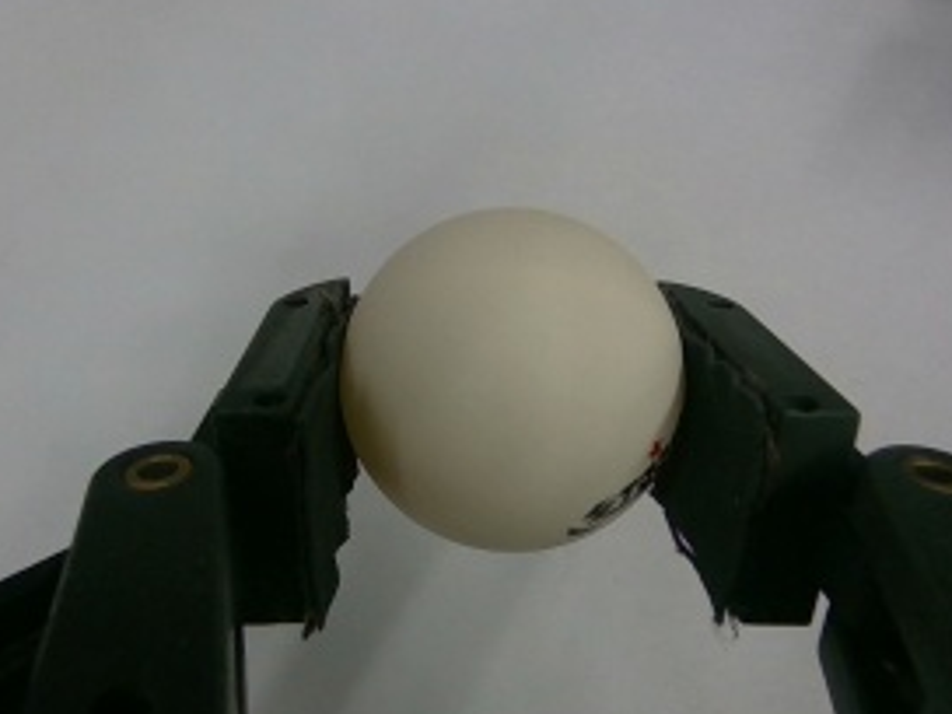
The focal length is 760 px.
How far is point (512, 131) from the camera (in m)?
0.219
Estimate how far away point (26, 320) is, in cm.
19.5
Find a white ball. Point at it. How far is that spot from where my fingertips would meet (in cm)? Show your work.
Where the fingertips would meet: at (495, 369), depth ≈ 11.4 cm
White ball: at (509, 386), depth ≈ 6.9 cm
Forward = object depth − fingertip depth = 6.9 − 11.4 = -4.5 cm
Right of the fingertips ≈ -0.2 cm
Down from the fingertips ≈ -0.1 cm
Straight-line distance = √(forward² + right² + down²) = √((-4.5)² + (-0.2)² + (-0.1)²) = 4.5 cm
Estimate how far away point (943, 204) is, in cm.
21.2
